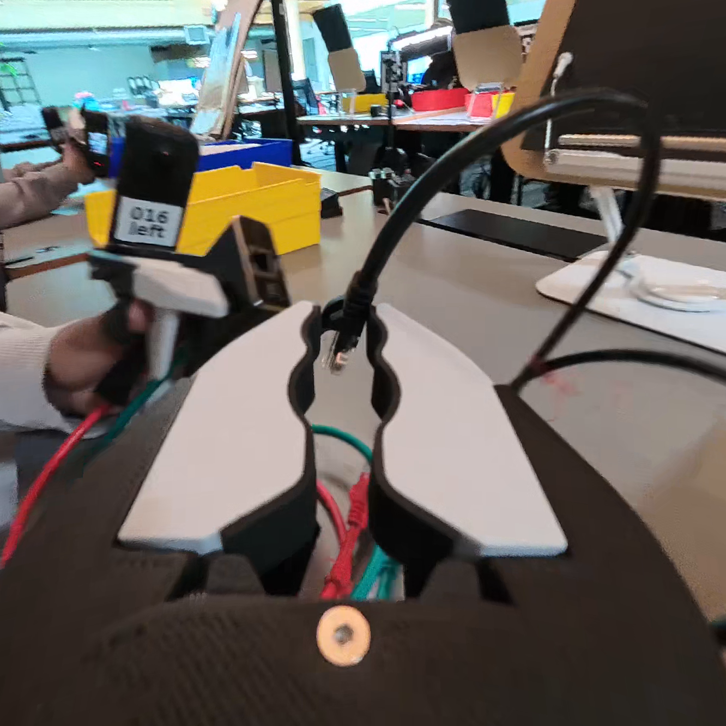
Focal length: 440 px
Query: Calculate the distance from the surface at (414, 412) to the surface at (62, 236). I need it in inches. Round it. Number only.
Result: 37
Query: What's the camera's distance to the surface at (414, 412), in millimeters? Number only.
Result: 89
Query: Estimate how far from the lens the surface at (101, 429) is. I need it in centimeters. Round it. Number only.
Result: 31
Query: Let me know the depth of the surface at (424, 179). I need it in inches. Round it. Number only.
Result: 4
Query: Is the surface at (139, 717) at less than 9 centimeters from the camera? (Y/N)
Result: Y.
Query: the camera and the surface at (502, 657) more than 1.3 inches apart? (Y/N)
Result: Y.
